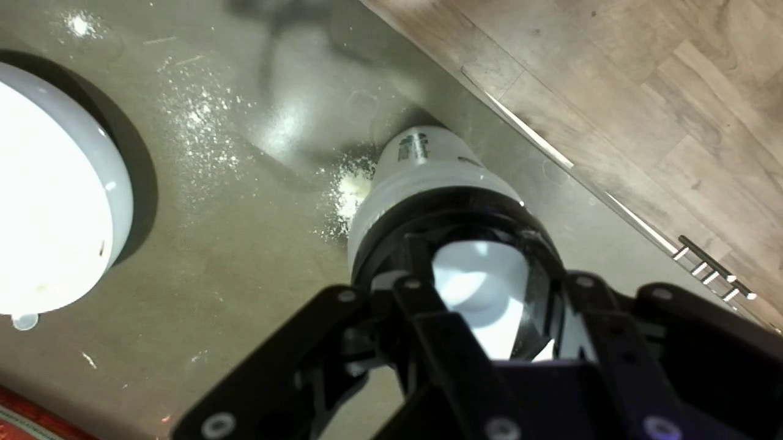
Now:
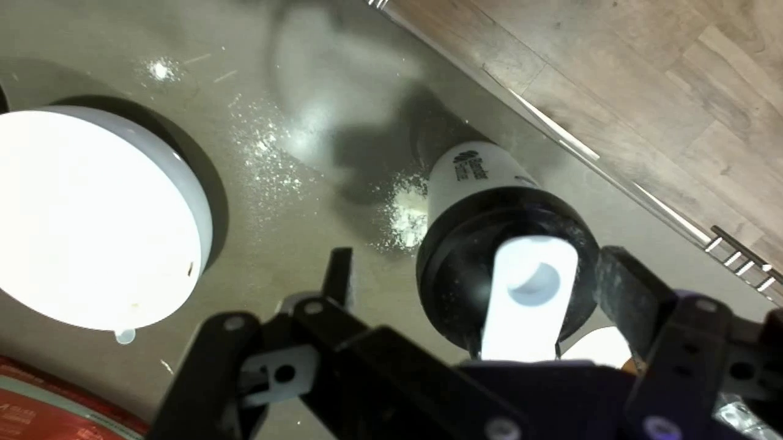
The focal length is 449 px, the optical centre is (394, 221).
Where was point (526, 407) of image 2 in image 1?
on the gripper
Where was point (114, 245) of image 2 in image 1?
[18, 218]
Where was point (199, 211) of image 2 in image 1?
[115, 186]
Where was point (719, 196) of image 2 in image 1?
[689, 210]
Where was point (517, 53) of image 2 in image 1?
[496, 58]
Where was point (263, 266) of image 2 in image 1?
[197, 252]
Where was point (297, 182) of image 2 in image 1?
[234, 159]
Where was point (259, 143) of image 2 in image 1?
[192, 114]
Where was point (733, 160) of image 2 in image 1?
[703, 175]
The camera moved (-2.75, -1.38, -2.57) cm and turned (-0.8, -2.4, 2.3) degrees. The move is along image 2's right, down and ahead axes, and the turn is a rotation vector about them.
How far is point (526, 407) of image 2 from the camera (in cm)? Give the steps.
Same point in image 1: it moves with the camera, so can't triangulate
Depth ≈ 8.4 cm
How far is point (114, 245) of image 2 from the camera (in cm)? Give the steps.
Same point in image 1: (18, 218)
Lens distortion: small
Without the rotation = (18, 218) rotated by (0.8, 2.4, -2.3) degrees = (49, 226)
Parallax in x = 49 − 114 = -65 px
Pixels from centre = 49 − 394 = -345 px
Depth = (focal length × move right − pixels from centre × move ahead) ÷ parallax = (449 × (-2.75) − (-345) × (-2.57)) ÷ (-65) = (-1234.75 − 886.65) ÷ (-65) = -2121.4 ÷ (-65) = 32.6 cm
